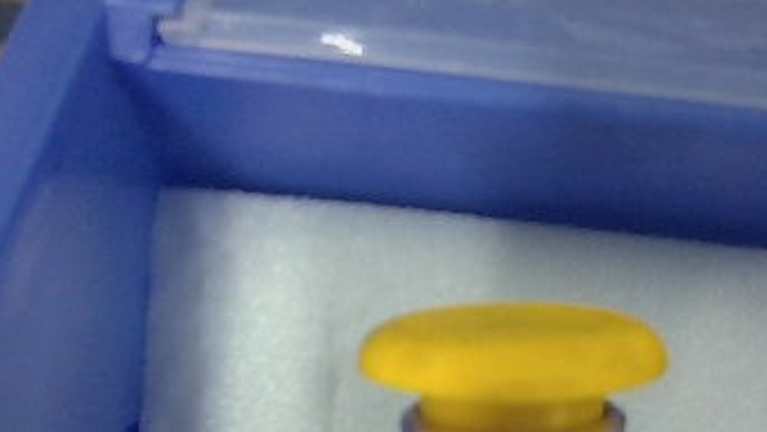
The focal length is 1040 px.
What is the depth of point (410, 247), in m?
0.217
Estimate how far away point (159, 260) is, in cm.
21.5
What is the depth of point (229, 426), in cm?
21.8
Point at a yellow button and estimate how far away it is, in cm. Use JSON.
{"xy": [502, 372], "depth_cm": 12.5}
